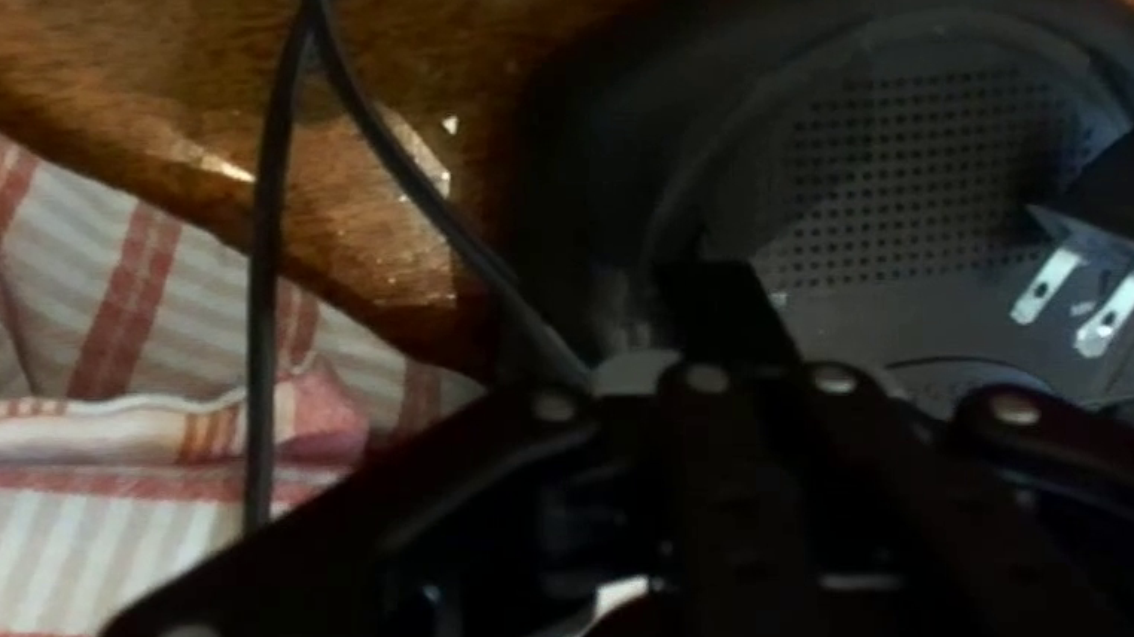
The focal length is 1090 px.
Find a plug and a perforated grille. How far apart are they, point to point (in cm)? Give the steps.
Plug: at (1131, 222), depth ≈ 16.7 cm
Perforated grille: at (893, 174), depth ≈ 18.0 cm
Difference in the image plane ≈ 3.3 cm
Depth difference = 18.0 - 16.7 = 1.3 cm
Straight-line distance = √(difference in the image plane² + depth difference²) = √(3.3² + 1.3²) = 3.5 cm
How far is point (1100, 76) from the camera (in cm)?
18.3
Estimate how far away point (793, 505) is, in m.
0.097
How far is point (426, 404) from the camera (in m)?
0.214
